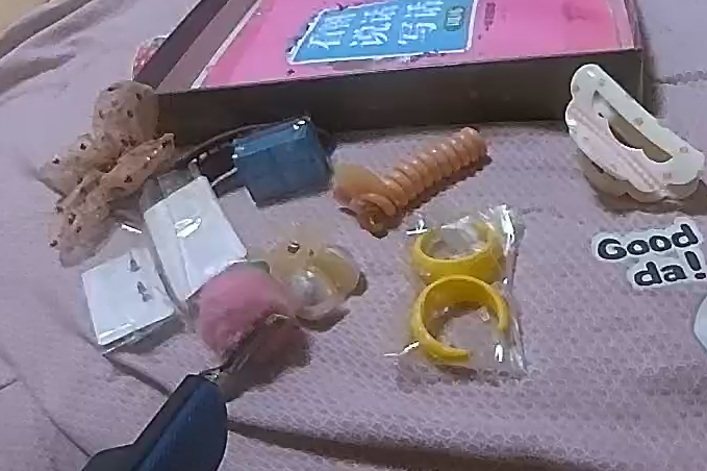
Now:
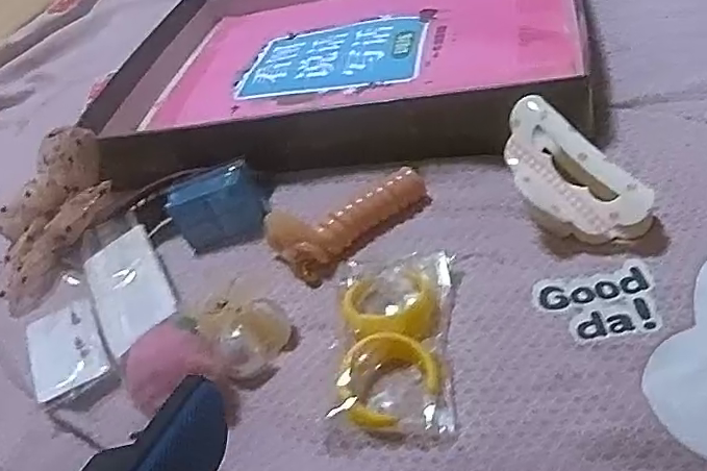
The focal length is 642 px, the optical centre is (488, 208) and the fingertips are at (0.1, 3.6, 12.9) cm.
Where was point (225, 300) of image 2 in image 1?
[297, 244]
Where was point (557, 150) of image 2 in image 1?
[613, 115]
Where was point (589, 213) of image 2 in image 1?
[644, 172]
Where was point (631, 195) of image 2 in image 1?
[683, 157]
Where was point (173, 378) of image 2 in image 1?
[248, 316]
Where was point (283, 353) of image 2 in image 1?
[352, 297]
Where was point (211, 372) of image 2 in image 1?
[283, 315]
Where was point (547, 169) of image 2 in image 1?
[604, 132]
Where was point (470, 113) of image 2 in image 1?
[526, 80]
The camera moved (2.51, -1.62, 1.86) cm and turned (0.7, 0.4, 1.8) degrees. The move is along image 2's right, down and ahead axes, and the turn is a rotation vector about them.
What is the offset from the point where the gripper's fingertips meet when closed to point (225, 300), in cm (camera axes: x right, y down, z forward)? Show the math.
Same point in image 1: (297, 244)
Lens distortion: too large to triangulate
Depth ≈ 24.5 cm
Right of the camera ≈ -10.8 cm
Down from the camera ≈ 3.8 cm
From the fingertips = (right, down, depth) - fingertips = (-10.8, 3.8, 24.5) - (0.1, 3.6, 12.9) = (-10.9, 0.2, 11.6) cm
Would the fingertips close on that exact spot? no
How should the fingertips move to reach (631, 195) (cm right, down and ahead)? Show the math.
Same point in image 1: (683, 157)
Lens distortion: too large to triangulate
Depth ≈ 25.6 cm
Right of the camera = (x - centre x) · depth / focal length = (631 - 488) · 25.6 / 642 = 5.7 cm
Down from the camera = (y - centre y) · depth / focal length = (195 - 208) · 25.6 / 642 = -0.5 cm
From the fingertips = (right, down, depth) - fingertips = (5.7, -0.5, 25.6) - (0.1, 3.6, 12.9) = (5.6, -4.1, 12.7) cm
Would the fingertips close on that exact spot? no
